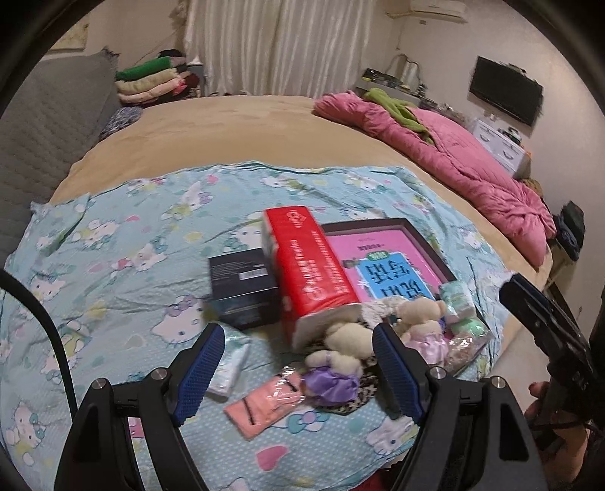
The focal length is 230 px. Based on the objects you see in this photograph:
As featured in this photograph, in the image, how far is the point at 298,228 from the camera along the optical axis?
29.8 cm

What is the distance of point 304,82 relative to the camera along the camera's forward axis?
224.4 cm

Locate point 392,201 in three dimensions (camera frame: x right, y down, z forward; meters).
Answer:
(0.238, -0.161, 0.551)

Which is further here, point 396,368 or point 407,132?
point 407,132

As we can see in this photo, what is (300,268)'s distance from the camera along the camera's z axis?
0.252 meters

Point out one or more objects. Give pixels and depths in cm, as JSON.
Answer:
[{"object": "Hello Kitty cloth", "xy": [124, 241], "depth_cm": 33.9}, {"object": "white tube", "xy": [230, 366], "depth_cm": 23.0}, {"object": "black box", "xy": [241, 286], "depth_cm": 25.3}, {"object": "purple dress", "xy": [332, 386], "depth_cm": 21.6}, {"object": "pink dress", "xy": [431, 347], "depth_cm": 22.3}, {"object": "pink packet", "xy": [265, 408], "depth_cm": 21.0}]

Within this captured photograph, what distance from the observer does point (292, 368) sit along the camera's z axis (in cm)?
25.0

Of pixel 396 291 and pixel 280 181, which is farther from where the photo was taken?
pixel 280 181

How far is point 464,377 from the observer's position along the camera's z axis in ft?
0.863

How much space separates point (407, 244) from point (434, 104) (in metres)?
2.651

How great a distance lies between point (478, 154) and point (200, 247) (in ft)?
3.789

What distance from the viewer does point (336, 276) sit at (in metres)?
0.249

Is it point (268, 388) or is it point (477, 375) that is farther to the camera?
point (477, 375)

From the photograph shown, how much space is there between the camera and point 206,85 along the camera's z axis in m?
1.833

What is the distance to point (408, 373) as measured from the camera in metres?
0.075

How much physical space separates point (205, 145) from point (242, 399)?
706mm

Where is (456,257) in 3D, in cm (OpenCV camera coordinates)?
(36.0, -1.6, 44.7)

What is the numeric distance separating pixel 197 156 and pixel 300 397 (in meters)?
0.642
